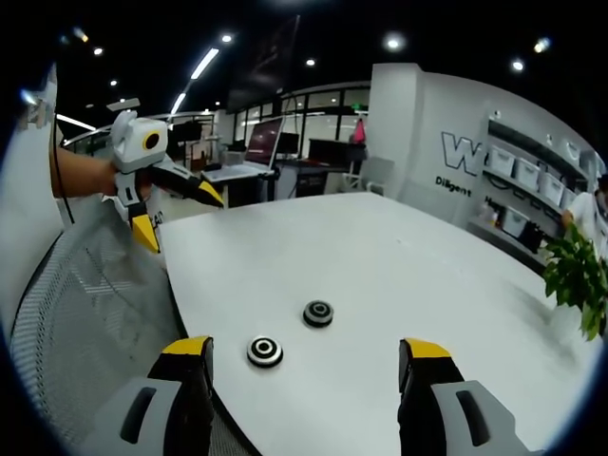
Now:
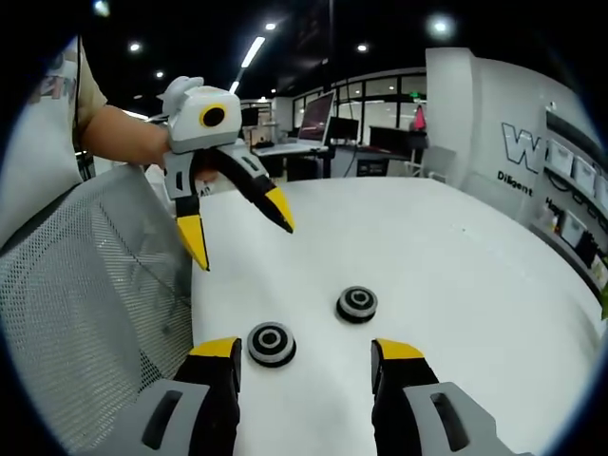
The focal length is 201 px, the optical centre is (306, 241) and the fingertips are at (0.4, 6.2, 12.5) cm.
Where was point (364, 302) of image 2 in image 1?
[323, 312]
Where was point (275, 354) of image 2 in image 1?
[269, 358]
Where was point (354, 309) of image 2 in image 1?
[317, 317]
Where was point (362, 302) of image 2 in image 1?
[322, 312]
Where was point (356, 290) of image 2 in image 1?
[317, 303]
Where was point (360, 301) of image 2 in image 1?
[321, 311]
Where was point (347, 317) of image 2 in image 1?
[312, 323]
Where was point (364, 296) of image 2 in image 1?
[323, 307]
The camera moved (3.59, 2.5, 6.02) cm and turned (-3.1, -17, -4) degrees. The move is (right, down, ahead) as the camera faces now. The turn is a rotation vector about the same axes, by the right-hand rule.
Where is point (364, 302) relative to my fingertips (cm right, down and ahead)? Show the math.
In image 1: (323, 312)
Lens distortion: too large to triangulate
Depth by eye ≈ 19.5 cm
Right of the camera ≈ 6.0 cm
Down from the camera ≈ 6.3 cm
From the fingertips = (right, down, depth) - fingertips = (6.0, 6.3, 19.5) - (0.4, 6.2, 12.5) = (5.6, 0.1, 7.0) cm
Between the fingers? no
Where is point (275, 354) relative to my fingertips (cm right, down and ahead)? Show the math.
In image 1: (269, 358)
Lens distortion: too large to triangulate
Depth by eye ≈ 14.4 cm
Right of the camera ≈ -2.5 cm
Down from the camera ≈ 9.2 cm
From the fingertips = (right, down, depth) - fingertips = (-2.5, 9.2, 14.4) - (0.4, 6.2, 12.5) = (-2.9, 3.0, 1.9) cm
Between the fingers? no
